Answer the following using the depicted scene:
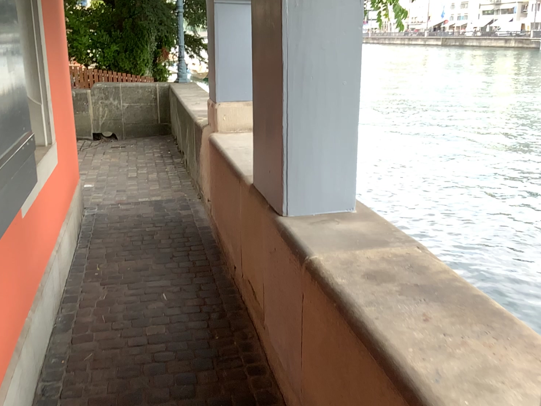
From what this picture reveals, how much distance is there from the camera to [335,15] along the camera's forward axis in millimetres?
2145

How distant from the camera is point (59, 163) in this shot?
3.61 meters

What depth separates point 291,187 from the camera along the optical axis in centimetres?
227

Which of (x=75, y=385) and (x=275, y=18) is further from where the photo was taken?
(x=75, y=385)

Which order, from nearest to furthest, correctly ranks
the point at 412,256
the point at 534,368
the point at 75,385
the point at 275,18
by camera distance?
the point at 534,368 → the point at 412,256 → the point at 275,18 → the point at 75,385

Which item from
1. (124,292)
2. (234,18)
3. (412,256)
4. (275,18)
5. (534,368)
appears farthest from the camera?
(234,18)

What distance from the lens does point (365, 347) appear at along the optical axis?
1438mm

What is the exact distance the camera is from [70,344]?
9.16ft

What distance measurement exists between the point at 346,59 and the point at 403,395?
134 centimetres

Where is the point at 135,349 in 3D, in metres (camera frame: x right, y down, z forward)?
(-0.64, 0.69, 2.73)

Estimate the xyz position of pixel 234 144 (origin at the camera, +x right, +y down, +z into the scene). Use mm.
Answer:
(-221, -356, 3542)

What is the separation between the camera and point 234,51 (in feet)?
13.5

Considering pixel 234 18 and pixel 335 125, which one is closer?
pixel 335 125

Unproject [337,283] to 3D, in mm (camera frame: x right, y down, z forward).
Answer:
(199, 238, 1739)

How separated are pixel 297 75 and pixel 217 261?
1.88m

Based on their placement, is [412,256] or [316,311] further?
[412,256]

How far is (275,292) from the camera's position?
234 cm

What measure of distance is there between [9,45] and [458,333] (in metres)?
1.84

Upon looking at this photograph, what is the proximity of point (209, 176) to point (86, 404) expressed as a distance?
2160 mm

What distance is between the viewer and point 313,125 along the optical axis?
2240 millimetres

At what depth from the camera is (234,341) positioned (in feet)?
9.22

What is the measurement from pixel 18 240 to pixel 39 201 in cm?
57

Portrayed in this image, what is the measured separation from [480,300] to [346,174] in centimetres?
86
